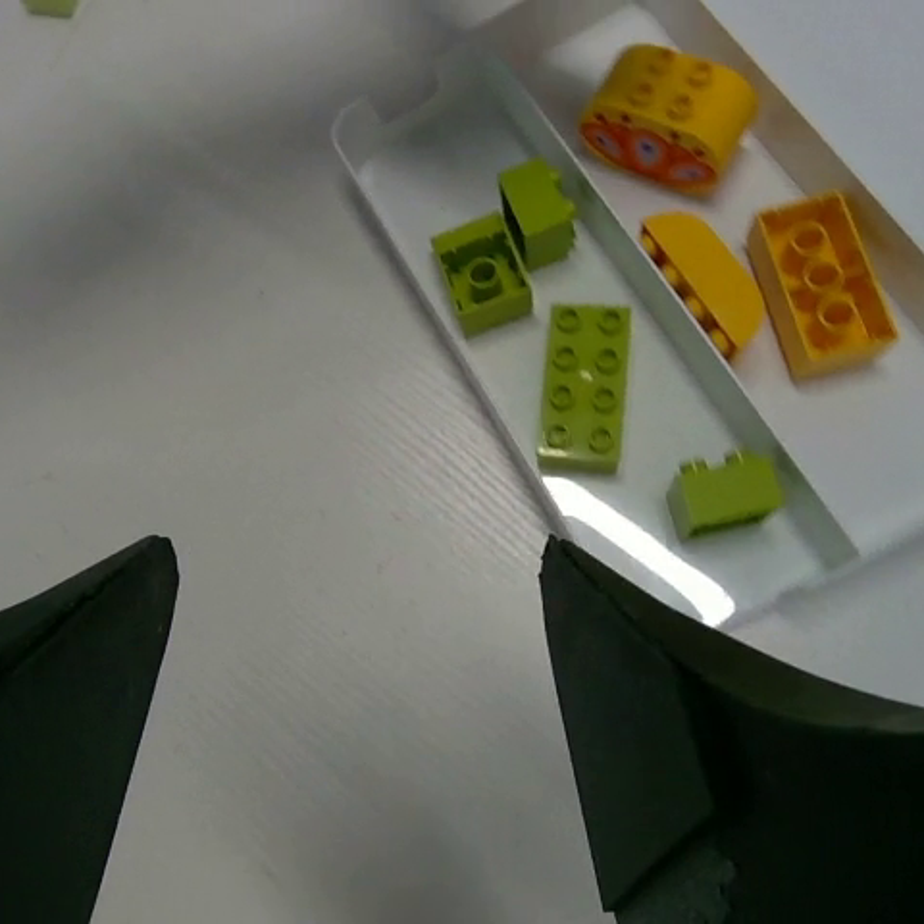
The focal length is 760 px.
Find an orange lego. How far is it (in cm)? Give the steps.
Position in the image: (826, 307)
Endpoints: (793, 205), (848, 365)
Size in the image = √((848 - 793)² + (365 - 205)²) = 169 px
Physical size ≈ 6.6 cm
Distance from the camera = focal length × physical size / size in the image = 760 × 6.6 / 169 = 29.7 cm
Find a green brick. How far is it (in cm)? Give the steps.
Position in the image: (591, 335)
Endpoints: (577, 469), (592, 306)
Size in the image = √((592 - 577)² + (469 - 306)²) = 164 px
Physical size ≈ 6.6 cm
Distance from the camera = focal length × physical size / size in the image = 760 × 6.6 / 164 = 30.6 cm
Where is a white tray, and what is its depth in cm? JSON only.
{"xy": [892, 447], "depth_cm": 28.0}
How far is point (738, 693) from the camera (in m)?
0.076
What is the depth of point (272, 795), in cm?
30.2
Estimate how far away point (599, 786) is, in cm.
11.2
